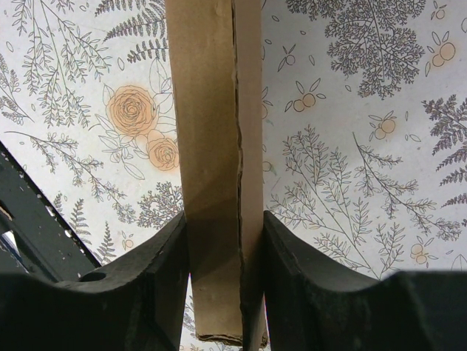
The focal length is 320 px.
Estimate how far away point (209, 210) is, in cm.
12.1
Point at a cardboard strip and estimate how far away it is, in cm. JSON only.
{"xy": [213, 51], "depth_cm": 10.4}
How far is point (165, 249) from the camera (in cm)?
9.4
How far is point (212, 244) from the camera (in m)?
0.124
